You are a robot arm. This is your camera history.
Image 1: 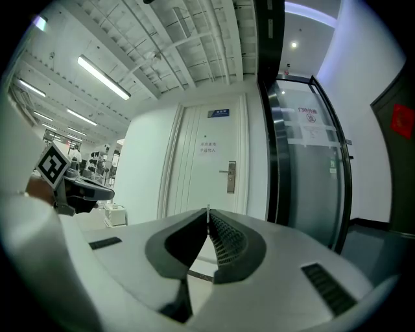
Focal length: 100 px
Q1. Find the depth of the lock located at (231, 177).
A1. 101.2 cm

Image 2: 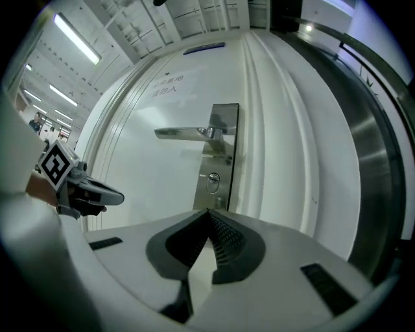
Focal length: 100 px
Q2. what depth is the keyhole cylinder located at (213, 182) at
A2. 19.1 cm

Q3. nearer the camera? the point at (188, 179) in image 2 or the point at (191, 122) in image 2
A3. the point at (188, 179) in image 2

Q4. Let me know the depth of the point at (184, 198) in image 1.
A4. 109.0 cm

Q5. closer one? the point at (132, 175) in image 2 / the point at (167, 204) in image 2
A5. the point at (167, 204) in image 2

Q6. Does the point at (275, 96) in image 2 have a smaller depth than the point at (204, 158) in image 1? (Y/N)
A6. Y

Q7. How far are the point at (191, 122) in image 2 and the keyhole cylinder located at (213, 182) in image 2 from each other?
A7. 17.4 cm

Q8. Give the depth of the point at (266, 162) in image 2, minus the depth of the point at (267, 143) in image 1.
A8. -80.1 cm

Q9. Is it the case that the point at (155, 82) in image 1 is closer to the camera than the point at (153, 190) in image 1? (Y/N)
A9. N

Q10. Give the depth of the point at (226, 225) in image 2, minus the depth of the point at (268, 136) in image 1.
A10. -83.9 cm

